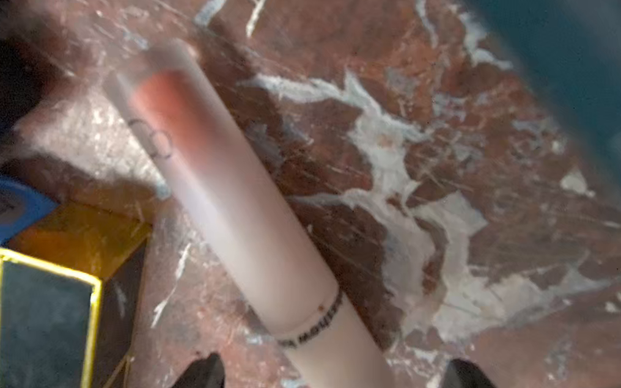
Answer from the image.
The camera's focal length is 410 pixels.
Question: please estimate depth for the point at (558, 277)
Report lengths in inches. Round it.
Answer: about 4 inches

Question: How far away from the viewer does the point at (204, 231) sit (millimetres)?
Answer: about 89 millimetres

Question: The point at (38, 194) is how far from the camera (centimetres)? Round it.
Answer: about 11 centimetres

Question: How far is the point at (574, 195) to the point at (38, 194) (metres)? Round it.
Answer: about 0.13 metres

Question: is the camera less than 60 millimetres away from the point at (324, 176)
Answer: no

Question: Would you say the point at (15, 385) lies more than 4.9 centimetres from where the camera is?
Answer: yes

